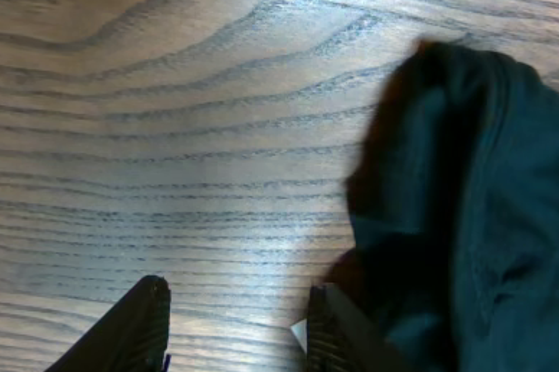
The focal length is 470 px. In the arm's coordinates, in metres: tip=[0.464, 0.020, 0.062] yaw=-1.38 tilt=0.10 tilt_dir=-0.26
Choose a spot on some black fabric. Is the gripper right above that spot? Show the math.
Black fabric: pixel (526, 185)
Spot straight below the gripper: (230, 163)
Error right in the image ≈ 0.099 m
Error up in the image ≈ -0.005 m
Image right, in the arm's axes = (cos(yaw), sin(yaw)) = (cos(-1.38), sin(-1.38)) = (0.190, -0.982)
Image up, in the arm's axes = (-sin(yaw), cos(yaw)) = (0.982, 0.190)
Move = error right · image right + error up · image up = 0.099 · (0.190, -0.982) + (-0.005) · (0.982, 0.190) = (0.014, -0.098) m
New position = tip + move = (0.464, 0.020) + (0.014, -0.098) = (0.478, -0.078) m
Distance to move = √(0.014² + (-0.098)²) = 0.099 m
Lined up (within 0.02 m)? 0.099 ≥ 0.02, so no
